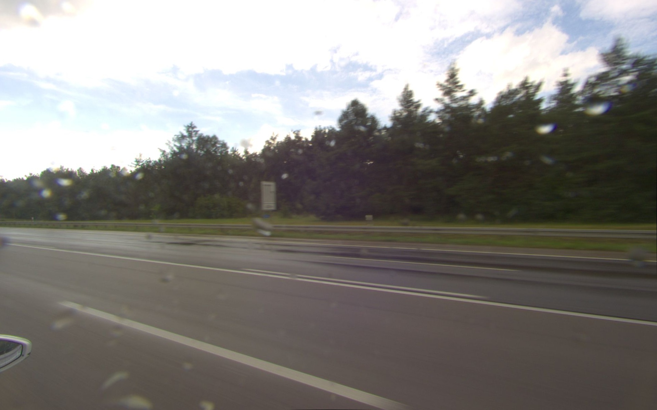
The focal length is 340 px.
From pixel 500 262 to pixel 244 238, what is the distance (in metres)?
14.4

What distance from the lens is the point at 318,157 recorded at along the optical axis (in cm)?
4503

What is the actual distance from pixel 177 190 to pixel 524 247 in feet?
144

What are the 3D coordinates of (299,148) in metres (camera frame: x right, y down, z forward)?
(-4.37, -8.83, 49.21)

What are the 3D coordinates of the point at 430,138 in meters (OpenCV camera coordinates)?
(8.85, -6.11, 29.31)

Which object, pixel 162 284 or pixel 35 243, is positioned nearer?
pixel 162 284

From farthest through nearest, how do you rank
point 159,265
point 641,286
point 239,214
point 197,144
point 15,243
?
1. point 197,144
2. point 239,214
3. point 15,243
4. point 159,265
5. point 641,286

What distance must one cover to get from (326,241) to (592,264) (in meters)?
11.4

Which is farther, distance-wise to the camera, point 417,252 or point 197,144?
point 197,144

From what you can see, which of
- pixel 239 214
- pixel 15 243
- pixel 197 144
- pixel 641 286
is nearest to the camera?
pixel 641 286

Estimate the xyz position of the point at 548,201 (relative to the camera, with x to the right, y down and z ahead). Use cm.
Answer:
(1741, -73, 2664)

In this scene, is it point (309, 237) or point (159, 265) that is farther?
point (309, 237)

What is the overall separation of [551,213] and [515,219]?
3413 millimetres

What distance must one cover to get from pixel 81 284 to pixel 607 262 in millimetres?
13961

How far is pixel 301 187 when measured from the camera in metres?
47.9

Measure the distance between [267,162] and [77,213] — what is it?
41892mm

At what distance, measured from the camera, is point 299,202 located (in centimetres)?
4667

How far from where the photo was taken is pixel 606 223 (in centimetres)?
2100

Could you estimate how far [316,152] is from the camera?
4524 cm

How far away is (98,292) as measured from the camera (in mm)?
6530

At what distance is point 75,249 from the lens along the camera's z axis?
46.2ft

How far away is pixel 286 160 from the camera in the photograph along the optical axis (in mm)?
53492

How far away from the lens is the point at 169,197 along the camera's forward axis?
44.9m
